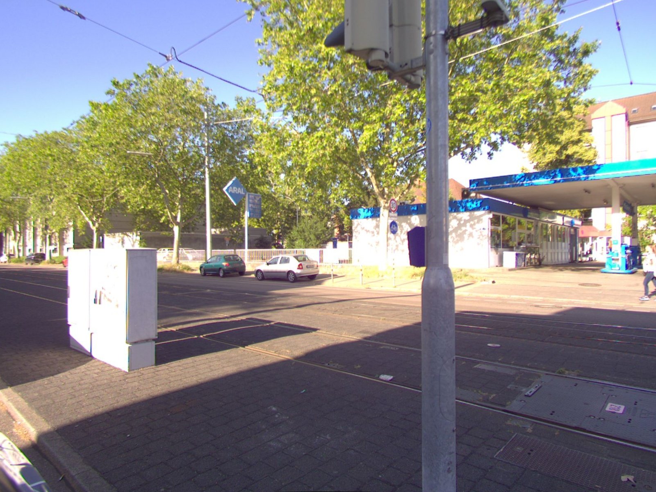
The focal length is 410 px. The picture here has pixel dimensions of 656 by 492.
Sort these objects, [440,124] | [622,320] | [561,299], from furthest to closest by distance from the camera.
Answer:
[561,299]
[622,320]
[440,124]

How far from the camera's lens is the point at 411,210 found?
84.7ft

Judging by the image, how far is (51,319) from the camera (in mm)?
8498

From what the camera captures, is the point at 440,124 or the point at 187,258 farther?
the point at 187,258

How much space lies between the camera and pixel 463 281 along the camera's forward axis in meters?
18.1

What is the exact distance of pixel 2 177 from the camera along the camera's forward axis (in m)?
59.1

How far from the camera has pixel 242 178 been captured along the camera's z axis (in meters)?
35.0

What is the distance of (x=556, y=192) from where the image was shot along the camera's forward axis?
24223 millimetres

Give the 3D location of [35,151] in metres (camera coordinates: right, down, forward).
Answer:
(-30.33, -9.50, 42.46)

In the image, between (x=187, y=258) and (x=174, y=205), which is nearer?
(x=187, y=258)

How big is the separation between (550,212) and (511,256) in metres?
12.3

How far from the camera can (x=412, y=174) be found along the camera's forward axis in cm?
2337

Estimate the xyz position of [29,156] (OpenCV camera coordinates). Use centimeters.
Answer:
(-3086, -903, 4224)

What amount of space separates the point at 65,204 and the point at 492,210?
4418 cm

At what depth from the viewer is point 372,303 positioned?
10.7 m

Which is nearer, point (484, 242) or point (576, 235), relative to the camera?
point (484, 242)

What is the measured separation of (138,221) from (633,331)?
70.2m

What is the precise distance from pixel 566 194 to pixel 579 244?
20.2 meters

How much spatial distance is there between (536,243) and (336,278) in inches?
644

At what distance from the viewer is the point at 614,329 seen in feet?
22.4

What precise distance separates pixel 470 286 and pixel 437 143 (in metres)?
15.9

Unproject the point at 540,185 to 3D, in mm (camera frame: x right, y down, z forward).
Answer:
(11173, -3068, 21443)

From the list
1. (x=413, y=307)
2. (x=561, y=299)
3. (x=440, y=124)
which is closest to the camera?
(x=440, y=124)
